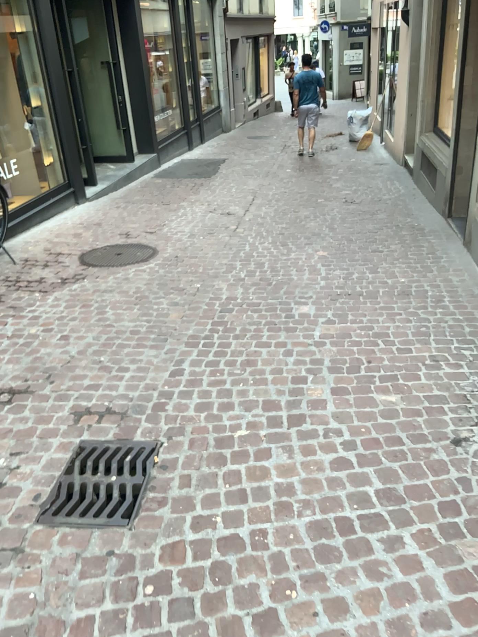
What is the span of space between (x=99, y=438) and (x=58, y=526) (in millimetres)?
553

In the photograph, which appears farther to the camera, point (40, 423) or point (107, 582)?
point (40, 423)

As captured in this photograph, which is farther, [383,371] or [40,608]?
[383,371]

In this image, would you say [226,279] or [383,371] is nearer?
[383,371]

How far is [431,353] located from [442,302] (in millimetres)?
819

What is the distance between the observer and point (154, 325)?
3735 millimetres

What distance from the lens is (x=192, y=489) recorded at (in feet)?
7.40

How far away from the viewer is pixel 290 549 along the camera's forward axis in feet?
6.29

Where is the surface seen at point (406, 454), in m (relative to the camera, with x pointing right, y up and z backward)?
(0.70, -0.57, -2.32)

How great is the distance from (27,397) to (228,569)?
1.61 m

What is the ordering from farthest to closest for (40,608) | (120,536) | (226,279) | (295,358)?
(226,279)
(295,358)
(120,536)
(40,608)

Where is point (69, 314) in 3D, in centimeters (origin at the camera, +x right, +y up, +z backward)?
(-122, 2, -395)

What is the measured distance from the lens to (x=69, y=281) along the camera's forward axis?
4.59 m

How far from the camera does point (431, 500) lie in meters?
2.06

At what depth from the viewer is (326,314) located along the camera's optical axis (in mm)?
3711

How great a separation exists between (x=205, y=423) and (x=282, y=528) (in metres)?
0.78

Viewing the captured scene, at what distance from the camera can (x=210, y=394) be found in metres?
2.90

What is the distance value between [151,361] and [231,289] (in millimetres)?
1217

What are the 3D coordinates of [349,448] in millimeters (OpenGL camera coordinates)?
(478, -563, -2395)

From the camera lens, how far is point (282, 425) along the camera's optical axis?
2595 millimetres

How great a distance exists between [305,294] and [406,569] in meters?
2.49

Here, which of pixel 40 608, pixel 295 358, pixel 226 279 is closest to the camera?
pixel 40 608

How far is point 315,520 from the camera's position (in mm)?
2031
